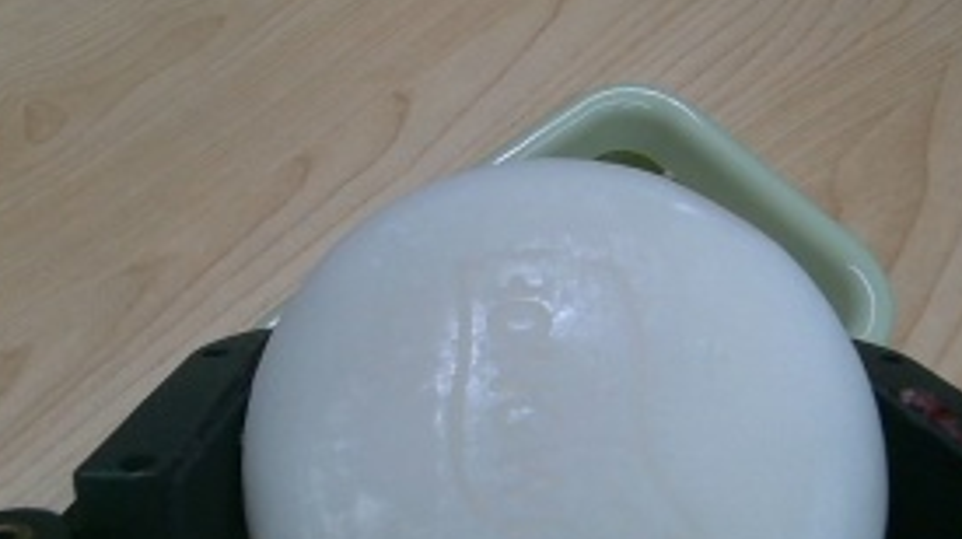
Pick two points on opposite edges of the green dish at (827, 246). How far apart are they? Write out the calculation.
Actual span: about 7.6 cm
Edges: (554, 116), (882, 273)
Apparent span = sqrt((882 - 554)^2 + (273 - 116)^2) = 364 px
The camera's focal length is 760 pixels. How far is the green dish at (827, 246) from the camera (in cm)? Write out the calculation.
Depth = focal length * actual span / apparent span = 760 * 7.6 / 364 = 15.9 cm
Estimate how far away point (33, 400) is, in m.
0.17
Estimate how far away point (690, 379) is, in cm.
7.1
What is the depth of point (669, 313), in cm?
7.3
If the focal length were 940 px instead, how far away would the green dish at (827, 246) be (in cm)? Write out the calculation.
Depth = focal length * actual span / apparent span = 940 * 7.6 / 364 = 19.6 cm
